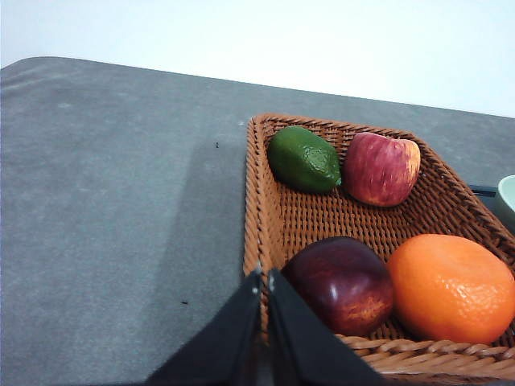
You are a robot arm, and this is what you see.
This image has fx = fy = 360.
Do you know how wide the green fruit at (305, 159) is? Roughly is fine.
60 mm
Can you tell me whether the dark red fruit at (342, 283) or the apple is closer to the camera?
the dark red fruit
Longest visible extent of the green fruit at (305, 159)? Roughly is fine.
84 mm
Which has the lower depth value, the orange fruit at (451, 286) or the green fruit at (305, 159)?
the orange fruit
